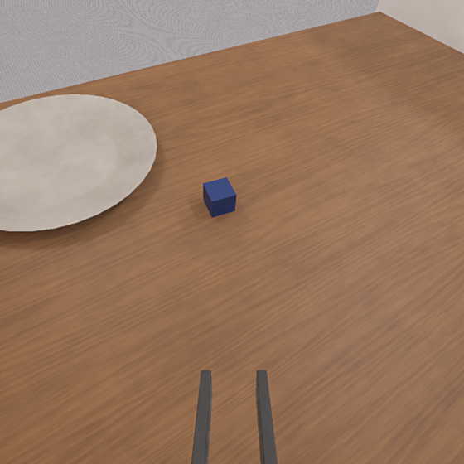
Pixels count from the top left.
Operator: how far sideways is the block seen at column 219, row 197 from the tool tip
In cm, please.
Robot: 1.4 left
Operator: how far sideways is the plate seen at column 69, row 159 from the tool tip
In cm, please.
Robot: 20.1 left
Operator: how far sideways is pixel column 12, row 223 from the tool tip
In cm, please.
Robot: 21.9 left
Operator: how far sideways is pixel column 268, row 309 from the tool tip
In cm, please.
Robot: 3.3 right
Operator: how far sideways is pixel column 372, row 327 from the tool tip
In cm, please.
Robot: 12.7 right
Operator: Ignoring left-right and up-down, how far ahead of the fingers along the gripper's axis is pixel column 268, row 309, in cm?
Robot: 14.0
